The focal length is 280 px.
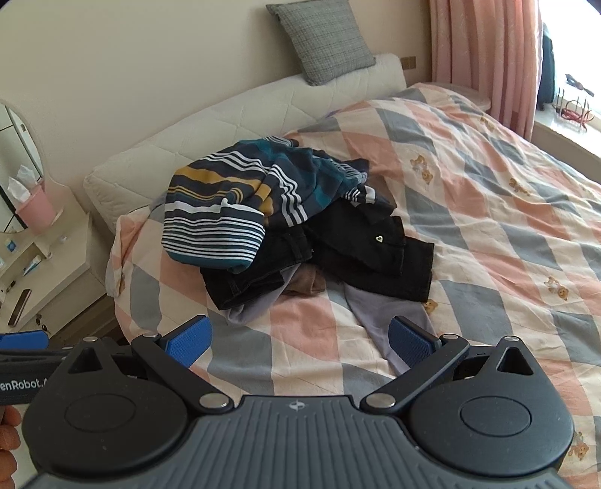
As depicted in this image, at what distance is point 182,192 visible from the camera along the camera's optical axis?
0.515 metres

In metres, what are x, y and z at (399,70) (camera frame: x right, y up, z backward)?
(0.507, 0.935, -1.128)

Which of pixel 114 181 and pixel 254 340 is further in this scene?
pixel 114 181

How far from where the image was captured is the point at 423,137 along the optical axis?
672 mm

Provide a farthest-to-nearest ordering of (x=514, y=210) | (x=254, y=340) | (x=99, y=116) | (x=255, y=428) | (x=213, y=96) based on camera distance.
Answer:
(x=213, y=96) > (x=99, y=116) > (x=514, y=210) > (x=254, y=340) > (x=255, y=428)

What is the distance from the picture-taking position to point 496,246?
1.727 ft

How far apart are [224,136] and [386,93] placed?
0.785 metres

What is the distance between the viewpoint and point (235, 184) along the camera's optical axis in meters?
0.474

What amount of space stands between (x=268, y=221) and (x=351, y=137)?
39.5 centimetres

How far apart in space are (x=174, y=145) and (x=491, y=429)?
3.153 feet

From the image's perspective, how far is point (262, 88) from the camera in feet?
2.994

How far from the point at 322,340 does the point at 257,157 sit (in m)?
0.391

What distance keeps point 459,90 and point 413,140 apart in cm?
110.5

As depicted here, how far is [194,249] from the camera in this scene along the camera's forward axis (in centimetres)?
41.8

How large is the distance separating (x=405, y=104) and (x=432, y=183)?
330 mm

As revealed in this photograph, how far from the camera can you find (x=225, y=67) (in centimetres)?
86.7

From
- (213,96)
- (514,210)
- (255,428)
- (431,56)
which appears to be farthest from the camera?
(431,56)

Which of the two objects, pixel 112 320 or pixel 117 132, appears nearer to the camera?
pixel 117 132

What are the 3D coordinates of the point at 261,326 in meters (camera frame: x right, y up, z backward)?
(-0.069, -0.128, -0.496)

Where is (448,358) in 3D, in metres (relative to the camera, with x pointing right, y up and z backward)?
(0.046, -0.031, -0.073)

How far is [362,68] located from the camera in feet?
3.362

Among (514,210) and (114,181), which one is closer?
(514,210)

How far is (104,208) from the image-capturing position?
0.787 m
